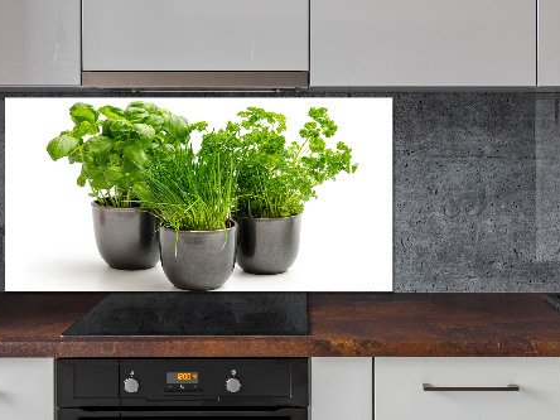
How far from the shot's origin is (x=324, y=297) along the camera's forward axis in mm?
2263

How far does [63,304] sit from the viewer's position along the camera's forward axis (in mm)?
2165

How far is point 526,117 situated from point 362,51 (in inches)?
23.5

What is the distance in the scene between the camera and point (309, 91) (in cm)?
231

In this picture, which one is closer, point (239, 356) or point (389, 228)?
point (239, 356)

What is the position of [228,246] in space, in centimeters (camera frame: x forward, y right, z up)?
(223, -13, -9)

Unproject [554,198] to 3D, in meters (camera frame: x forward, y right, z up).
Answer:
(2.31, 0.75, 0.03)

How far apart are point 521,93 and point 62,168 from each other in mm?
1276

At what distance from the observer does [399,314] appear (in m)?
1.99

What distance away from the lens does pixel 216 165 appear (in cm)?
224

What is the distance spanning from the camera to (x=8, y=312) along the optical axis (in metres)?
2.06

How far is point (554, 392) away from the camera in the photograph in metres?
1.70

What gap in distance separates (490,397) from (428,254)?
0.68m

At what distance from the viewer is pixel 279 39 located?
77.6 inches

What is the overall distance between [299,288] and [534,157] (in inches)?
28.7

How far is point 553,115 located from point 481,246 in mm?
404

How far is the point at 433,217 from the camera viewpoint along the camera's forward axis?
2336 mm

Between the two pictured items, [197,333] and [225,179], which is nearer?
[197,333]

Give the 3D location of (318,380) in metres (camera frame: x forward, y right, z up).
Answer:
(1.72, 0.08, -0.34)

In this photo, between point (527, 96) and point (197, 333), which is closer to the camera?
point (197, 333)

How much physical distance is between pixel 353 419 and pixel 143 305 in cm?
63
